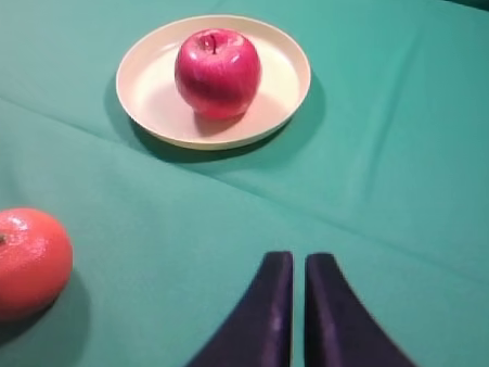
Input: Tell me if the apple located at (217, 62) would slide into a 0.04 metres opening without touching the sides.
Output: nope
